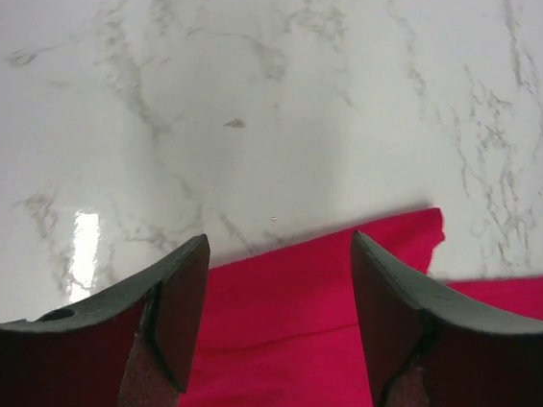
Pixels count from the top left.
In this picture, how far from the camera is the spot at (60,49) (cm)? 19.1 cm.
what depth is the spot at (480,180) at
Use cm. 28.2 cm.
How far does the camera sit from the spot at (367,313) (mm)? 121 mm.
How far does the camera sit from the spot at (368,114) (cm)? 24.7 cm.
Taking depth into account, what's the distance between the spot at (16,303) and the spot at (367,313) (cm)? 17.9 cm.
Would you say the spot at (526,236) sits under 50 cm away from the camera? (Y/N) Y.
